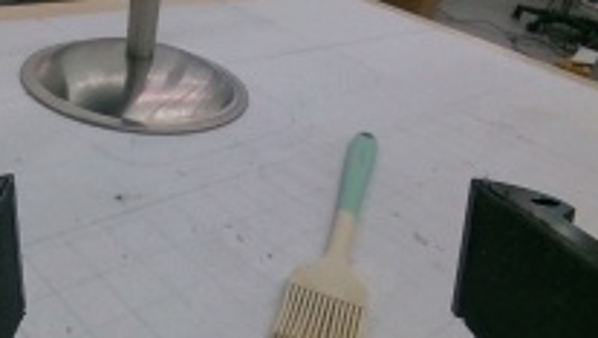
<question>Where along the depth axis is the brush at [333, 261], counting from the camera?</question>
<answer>That's 27.7 cm.</answer>
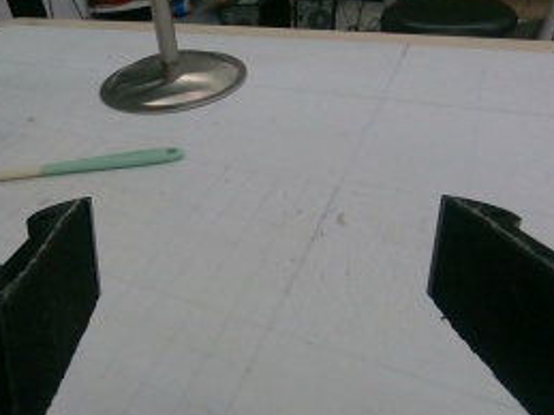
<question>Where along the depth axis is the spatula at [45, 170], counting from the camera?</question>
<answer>That's 33.1 cm.</answer>
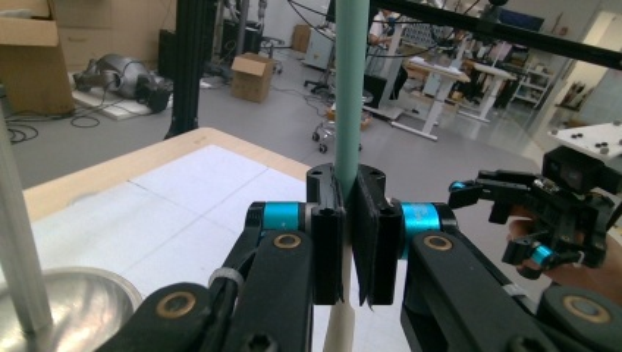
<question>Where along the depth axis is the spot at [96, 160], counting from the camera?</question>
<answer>That's 162.8 cm.</answer>
